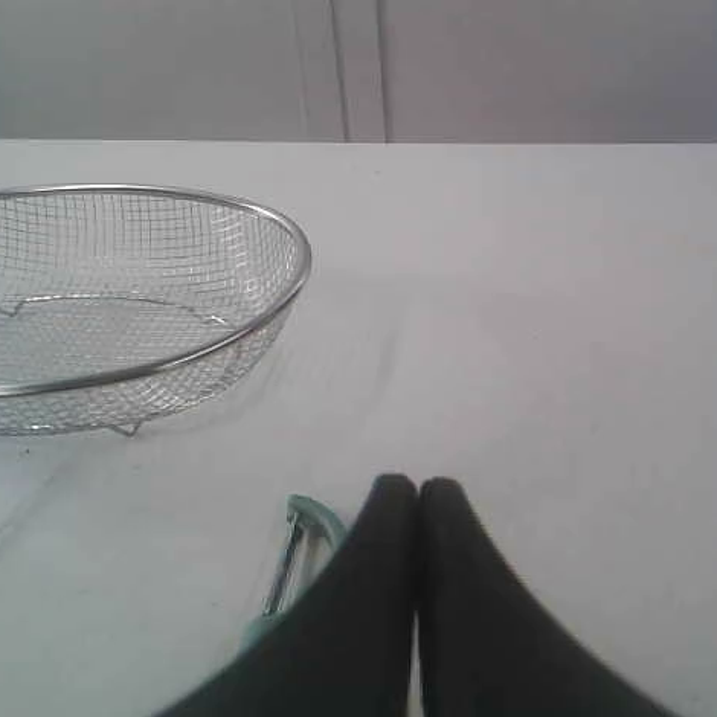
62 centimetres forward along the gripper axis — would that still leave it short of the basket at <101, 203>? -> nope
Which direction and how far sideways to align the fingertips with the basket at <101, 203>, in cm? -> left 20.0
